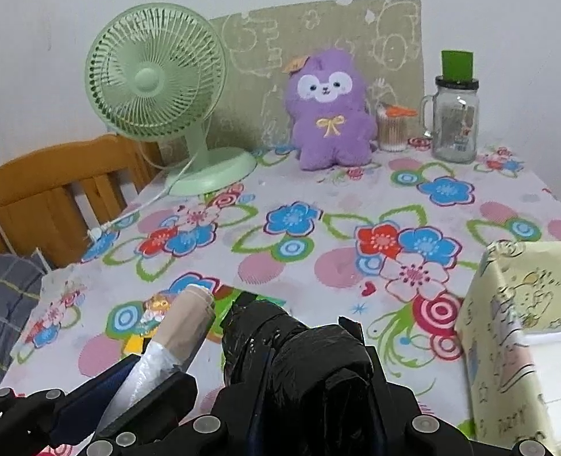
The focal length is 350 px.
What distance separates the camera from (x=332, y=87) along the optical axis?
1.833 feet

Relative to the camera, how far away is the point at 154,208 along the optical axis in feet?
1.913

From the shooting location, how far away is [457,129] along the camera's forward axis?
1.661 feet

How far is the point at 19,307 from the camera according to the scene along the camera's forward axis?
0.747 metres

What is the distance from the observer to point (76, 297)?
399mm

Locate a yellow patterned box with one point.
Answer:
(519,311)

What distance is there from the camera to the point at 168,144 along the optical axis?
2.485 feet

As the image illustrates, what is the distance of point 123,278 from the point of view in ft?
1.389

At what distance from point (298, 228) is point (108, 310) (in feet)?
0.827

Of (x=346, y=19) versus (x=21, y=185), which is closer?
(x=346, y=19)

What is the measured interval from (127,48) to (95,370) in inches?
16.44

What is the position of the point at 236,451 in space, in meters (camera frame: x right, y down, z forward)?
(-0.011, 0.050, 0.069)

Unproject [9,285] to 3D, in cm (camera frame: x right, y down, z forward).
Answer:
(-77.6, 13.2, 78.0)

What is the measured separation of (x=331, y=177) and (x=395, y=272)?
24.7 centimetres

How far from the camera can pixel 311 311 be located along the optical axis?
0.320m

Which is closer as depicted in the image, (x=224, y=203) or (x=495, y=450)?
(x=495, y=450)

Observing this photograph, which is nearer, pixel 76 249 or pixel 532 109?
pixel 532 109

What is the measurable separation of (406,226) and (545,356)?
239 mm
